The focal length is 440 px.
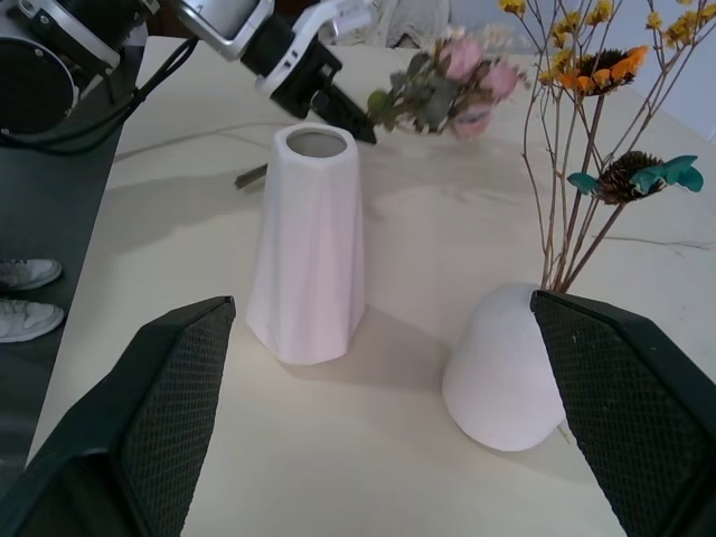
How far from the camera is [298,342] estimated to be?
0.28m

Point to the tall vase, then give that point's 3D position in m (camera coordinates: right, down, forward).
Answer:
(309, 258), at (-0.022, -0.004, 0.251)

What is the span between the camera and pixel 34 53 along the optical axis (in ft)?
0.90

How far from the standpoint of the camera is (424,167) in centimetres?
50.4

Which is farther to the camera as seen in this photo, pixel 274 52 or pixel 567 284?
pixel 274 52

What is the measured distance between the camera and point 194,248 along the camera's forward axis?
363 mm

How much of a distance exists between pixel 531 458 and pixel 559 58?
0.760 feet

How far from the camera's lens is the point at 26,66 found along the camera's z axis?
0.28m

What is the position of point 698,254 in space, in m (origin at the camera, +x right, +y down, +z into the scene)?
(0.374, -0.012, 0.453)

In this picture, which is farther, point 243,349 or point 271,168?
point 243,349

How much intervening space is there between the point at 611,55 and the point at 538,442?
0.721ft

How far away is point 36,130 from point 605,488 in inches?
14.59

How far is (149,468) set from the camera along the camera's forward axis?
6.0 cm

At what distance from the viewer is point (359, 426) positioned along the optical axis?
0.27 metres

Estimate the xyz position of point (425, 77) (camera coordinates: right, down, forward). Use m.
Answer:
(0.075, -0.180, 0.414)

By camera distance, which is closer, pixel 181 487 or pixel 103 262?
pixel 181 487

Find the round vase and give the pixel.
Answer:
[505, 375]

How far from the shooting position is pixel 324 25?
0.34 meters

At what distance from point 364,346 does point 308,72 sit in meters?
0.22
